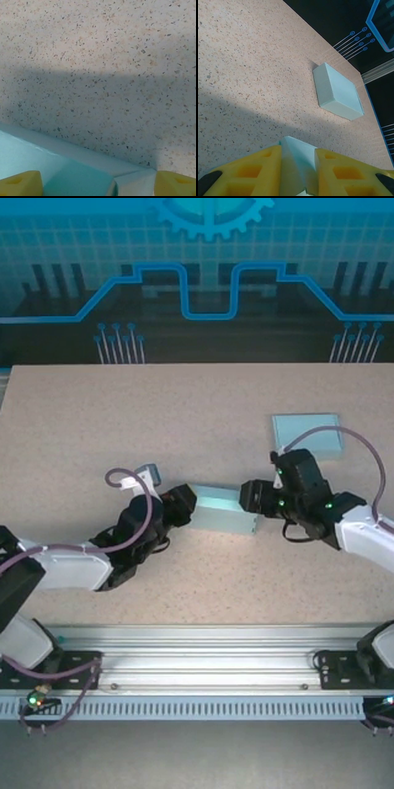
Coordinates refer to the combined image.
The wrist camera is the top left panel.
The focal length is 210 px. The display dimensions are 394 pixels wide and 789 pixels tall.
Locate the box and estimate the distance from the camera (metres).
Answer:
[31,161], 0.105 metres

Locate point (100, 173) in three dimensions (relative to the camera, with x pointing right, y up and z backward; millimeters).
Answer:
(1, -32, -87)

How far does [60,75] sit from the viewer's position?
0.814 feet

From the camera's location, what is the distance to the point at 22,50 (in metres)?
0.288

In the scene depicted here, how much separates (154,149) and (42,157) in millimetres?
114

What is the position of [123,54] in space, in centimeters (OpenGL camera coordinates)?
(2.6, 4.5, -21.9)

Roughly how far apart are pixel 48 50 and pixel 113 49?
91 mm

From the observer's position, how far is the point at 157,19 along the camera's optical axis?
0.212 meters

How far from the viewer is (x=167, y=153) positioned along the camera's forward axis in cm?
17.8

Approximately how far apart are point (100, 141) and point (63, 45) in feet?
0.422

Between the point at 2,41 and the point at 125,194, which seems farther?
the point at 2,41

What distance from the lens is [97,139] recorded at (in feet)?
0.686

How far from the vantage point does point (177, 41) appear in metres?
0.197

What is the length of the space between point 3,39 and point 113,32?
181mm

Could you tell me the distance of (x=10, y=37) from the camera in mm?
305

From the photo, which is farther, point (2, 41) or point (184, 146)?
point (2, 41)

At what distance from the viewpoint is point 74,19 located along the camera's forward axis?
0.849ft
